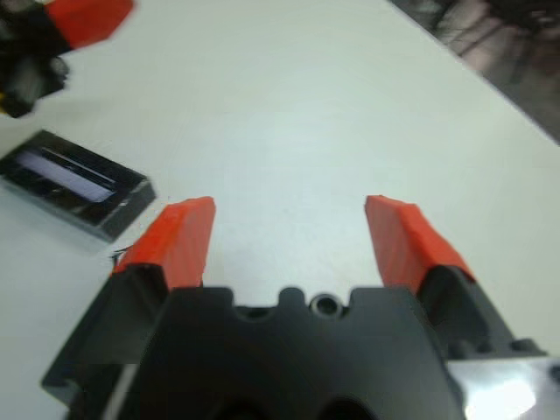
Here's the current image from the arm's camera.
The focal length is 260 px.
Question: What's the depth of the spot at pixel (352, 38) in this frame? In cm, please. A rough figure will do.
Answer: About 45 centimeters from the camera.

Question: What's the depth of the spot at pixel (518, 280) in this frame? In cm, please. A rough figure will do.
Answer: About 23 centimeters from the camera.

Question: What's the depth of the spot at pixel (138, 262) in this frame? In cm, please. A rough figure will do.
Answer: About 7 centimeters from the camera.

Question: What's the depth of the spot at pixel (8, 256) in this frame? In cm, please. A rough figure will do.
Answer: About 18 centimeters from the camera.

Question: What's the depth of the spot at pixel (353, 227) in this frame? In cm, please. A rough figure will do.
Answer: About 24 centimeters from the camera.

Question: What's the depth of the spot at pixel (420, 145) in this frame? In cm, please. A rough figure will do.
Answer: About 32 centimeters from the camera.

